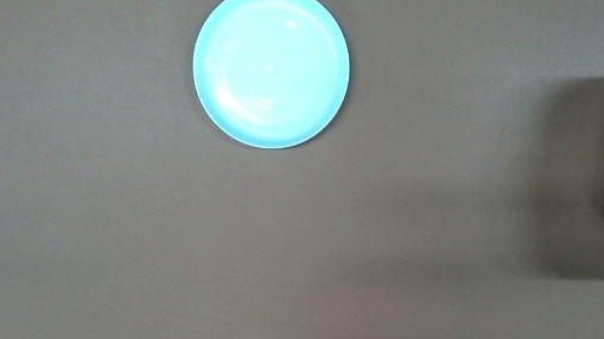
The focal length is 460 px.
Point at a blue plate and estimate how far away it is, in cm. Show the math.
Pixel: (272, 59)
Endpoints: (194, 66), (349, 66)
Span in pixels = 349 - 194 = 155 px
True span ≈ 18.6 cm
Distance from the camera = focal length · true span / span in pixels = 460 · 18.6 / 155 = 55.2 cm
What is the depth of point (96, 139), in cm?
57.8
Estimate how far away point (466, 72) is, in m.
0.561
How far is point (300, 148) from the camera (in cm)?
57.9
